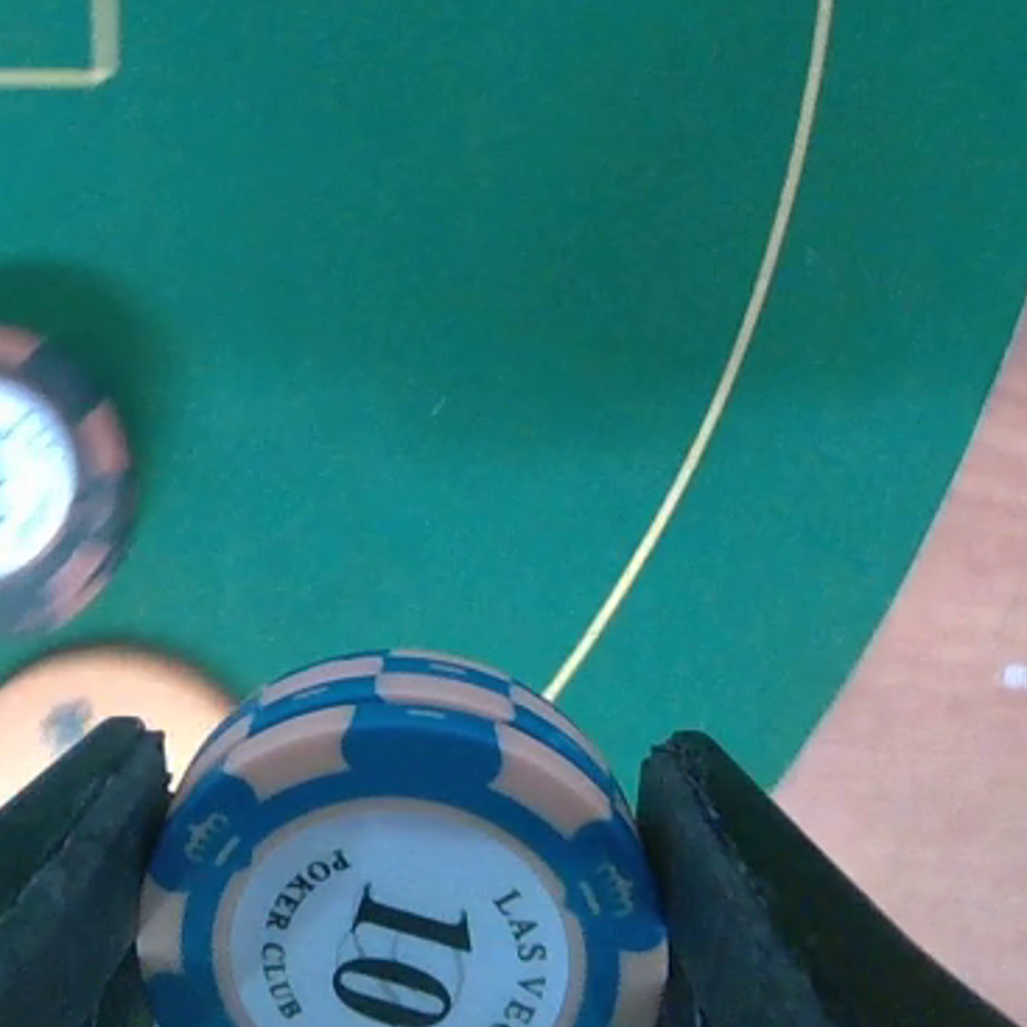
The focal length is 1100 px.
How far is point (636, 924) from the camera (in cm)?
8.0
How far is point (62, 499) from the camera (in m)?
0.144
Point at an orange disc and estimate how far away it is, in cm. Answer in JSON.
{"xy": [40, 712], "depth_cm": 15.8}
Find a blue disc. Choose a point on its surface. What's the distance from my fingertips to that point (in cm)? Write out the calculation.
Where the fingertips would meet: pixel (410, 789), depth ≈ 9.5 cm
Blue disc: pixel (393, 885), depth ≈ 8.0 cm
Ahead = object depth - fingertip depth = 8.0 - 9.5 = -1.5 cm
Right of the fingertips ≈ -0.1 cm
Down from the fingertips ≈ 0.2 cm
Straight-line distance = √(ahead² + right² + down²) = √((-1.5)² + (-0.1)² + 0.2²) = 1.5 cm
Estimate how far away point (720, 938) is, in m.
0.070
